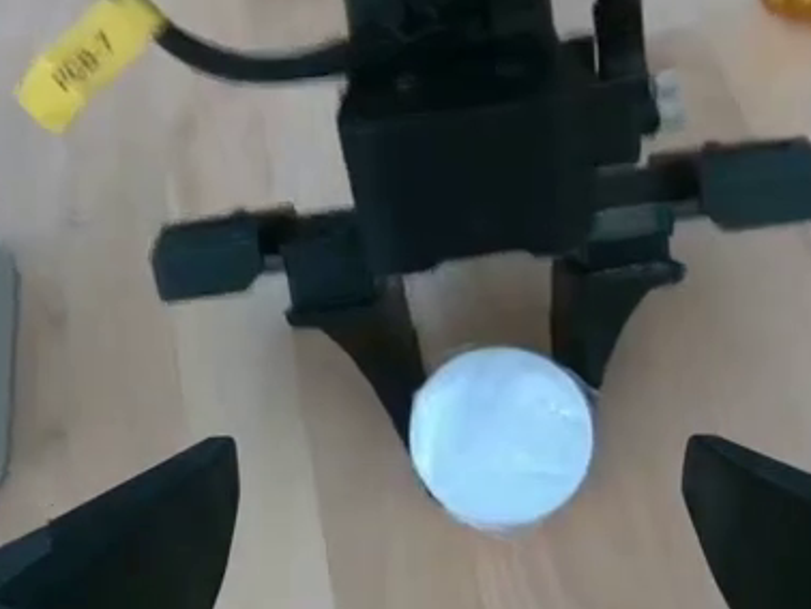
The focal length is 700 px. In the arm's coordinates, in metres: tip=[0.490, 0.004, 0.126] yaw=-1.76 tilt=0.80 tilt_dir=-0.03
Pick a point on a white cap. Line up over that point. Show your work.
White cap: at (503, 434)
Spot straight below the gripper: (501, 573)
Error right in the picture: about 0.004 m
Error up in the picture: about 0.025 m
Picture right, in the arm's axes = (cos(yaw), sin(yaw)) = (cos(-1.76), sin(-1.76)) = (-0.188, -0.982)
Picture up, in the arm's axes = (-sin(yaw), cos(yaw)) = (0.982, -0.188)
Move = error right * picture right + error up * picture up = 0.004 * (-0.188, -0.982) + 0.025 * (0.982, -0.188) = (0.024, -0.009) m
Target = tip + move = (0.490, 0.004) + (0.024, -0.009) = (0.514, -0.005) m
Distance to move = sqrt(0.024^2 + (-0.009)^2) = 0.026 m
Lined up to begin with (within 0.02 m)? 0.026 >= 0.02, so no
